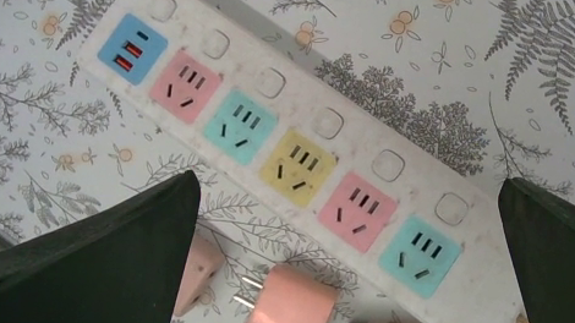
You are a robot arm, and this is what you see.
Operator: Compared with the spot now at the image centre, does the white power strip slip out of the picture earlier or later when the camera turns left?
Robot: earlier
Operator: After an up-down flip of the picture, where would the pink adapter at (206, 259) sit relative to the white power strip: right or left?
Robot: left
